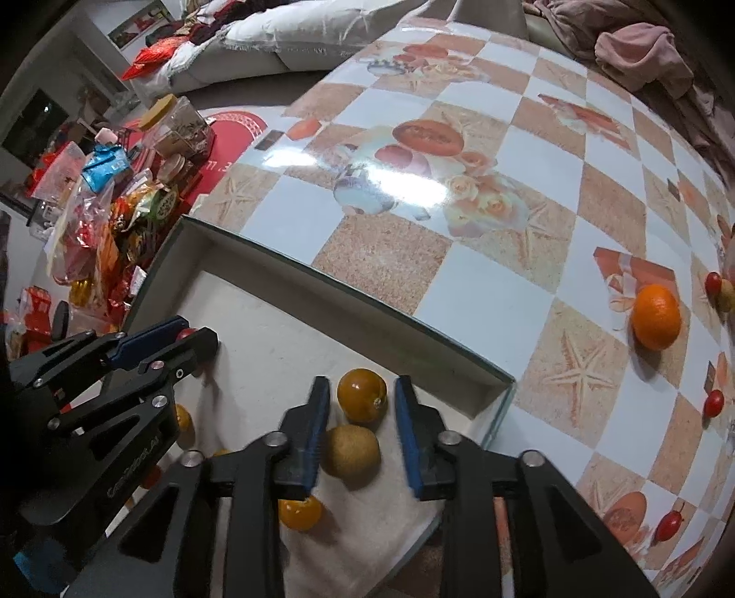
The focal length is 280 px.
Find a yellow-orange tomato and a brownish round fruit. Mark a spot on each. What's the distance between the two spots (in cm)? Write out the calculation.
Yellow-orange tomato: pixel (362, 394), depth ~ 11.0 cm
Brownish round fruit: pixel (352, 450), depth ~ 10.7 cm
Difference across the image ~ 2.4 cm
Depth difference = 11.0 - 10.7 = 0.3 cm
Straight-line distance = sqrt(difference across the image**2 + depth difference**2) = sqrt(2.4**2 + 0.3**2) = 2.4 cm
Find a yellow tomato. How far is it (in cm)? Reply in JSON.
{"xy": [301, 513], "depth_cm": 10.6}
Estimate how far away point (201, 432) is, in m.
0.144
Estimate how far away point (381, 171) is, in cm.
17.0
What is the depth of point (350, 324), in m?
0.145
